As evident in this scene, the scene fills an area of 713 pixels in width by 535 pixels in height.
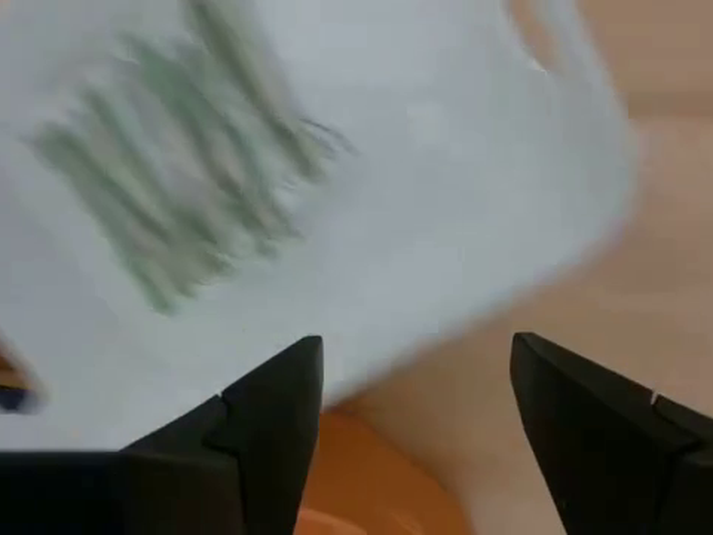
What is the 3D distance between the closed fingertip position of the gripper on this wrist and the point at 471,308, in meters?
0.10

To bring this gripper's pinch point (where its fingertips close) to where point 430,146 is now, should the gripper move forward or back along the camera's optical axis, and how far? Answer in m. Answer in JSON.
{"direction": "forward", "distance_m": 0.074}

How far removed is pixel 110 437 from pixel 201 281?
0.312 ft

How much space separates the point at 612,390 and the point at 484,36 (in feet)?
0.46

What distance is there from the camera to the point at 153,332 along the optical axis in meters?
0.21

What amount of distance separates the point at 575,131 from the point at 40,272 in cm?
22.5

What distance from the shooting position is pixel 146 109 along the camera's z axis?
182 mm

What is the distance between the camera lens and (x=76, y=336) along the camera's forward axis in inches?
8.45

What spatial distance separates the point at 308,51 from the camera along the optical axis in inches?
6.87

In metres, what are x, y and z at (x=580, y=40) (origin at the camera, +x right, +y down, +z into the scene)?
(0.080, -0.081, 0.169)

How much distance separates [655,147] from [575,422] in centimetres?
14.7

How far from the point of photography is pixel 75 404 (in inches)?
8.85

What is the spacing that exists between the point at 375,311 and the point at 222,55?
4.52 inches

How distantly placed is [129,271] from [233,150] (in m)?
0.07

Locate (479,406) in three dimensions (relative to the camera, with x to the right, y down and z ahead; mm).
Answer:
(56, 63, 218)

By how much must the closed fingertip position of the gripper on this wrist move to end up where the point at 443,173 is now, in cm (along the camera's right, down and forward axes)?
(2.0, -5.6, 7.7)

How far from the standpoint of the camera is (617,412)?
0.07 meters

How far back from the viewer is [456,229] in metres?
0.19

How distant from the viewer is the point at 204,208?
0.19 metres

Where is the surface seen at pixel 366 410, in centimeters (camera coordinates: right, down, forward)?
(0.5, 6.6, 22.1)

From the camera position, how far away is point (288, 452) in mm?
78

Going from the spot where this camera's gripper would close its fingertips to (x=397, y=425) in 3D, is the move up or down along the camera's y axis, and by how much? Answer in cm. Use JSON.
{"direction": "down", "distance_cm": 5.5}
